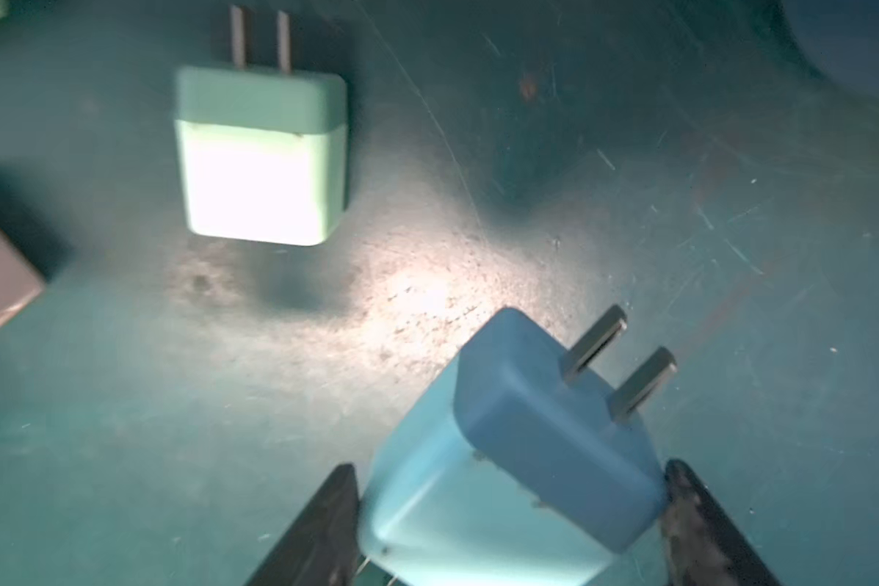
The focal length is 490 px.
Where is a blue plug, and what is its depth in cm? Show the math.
Pixel: (514, 489)
Endpoints: (434, 381), (628, 548)
Span in pixels = √((628 - 434)² + (548 - 381)²) = 256 px
True span ≈ 4.3 cm
Distance = focal length · true span / span in pixels = 490 · 4.3 / 256 = 8.2 cm
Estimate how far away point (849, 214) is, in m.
0.172
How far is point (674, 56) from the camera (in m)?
0.159
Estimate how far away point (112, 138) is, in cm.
16.4
